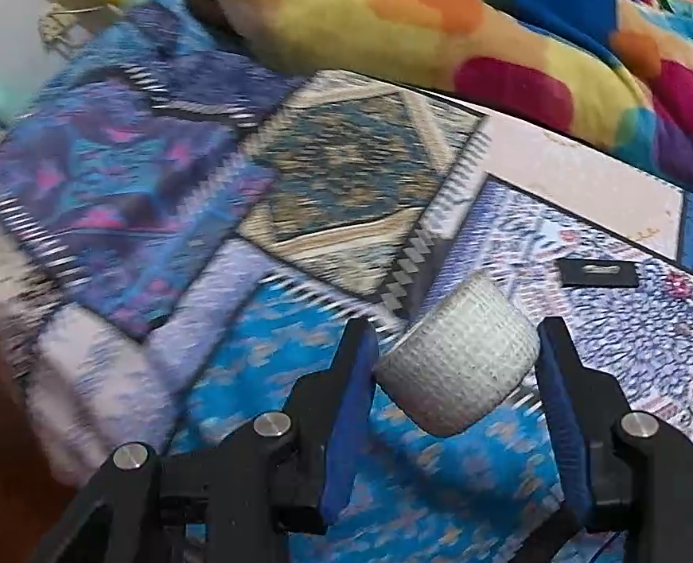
Which is farther away in this picture, the spot at x=367, y=254 or the spot at x=169, y=359?
=> spot at x=367, y=254
What's the z-distance of the spot at x=107, y=211 from the camera? [inches] Leave out the unit.
=> 13.3
I need the actual distance from the spot at x=415, y=510 to the spot at x=107, y=211, not the on-screen one. [inches] Leave out the unit.
=> 12.1
The spot at x=415, y=510 or the spot at x=386, y=18: which one is nearer the camera?
=> spot at x=415, y=510
